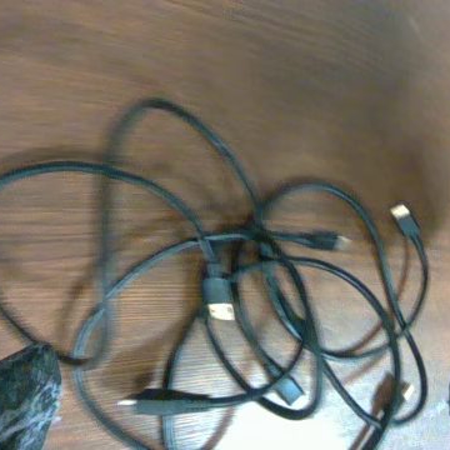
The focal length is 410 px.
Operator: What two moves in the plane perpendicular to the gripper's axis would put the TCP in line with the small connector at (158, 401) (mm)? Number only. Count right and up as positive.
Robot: [-62, -126]
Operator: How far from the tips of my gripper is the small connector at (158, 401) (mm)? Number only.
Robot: 171
